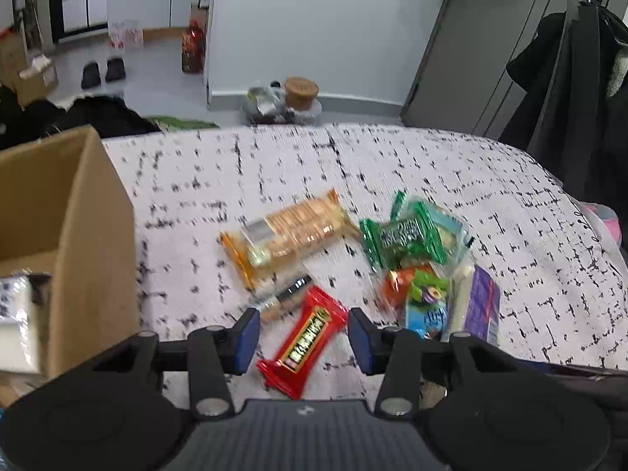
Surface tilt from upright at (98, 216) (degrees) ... 6
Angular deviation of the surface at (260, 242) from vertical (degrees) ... 85
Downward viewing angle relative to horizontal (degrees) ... 51
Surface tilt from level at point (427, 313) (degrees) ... 35
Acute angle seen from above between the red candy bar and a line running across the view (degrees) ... 60
